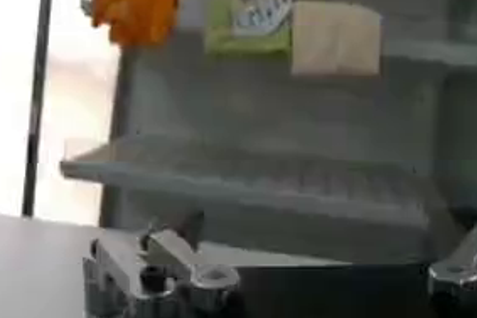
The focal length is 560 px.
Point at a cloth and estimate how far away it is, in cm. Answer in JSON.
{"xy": [337, 27], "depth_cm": 119.7}
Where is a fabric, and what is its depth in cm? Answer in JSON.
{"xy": [225, 42], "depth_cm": 119.4}
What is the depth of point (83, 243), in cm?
63.5
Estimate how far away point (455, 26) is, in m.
1.486
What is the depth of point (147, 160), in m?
1.333
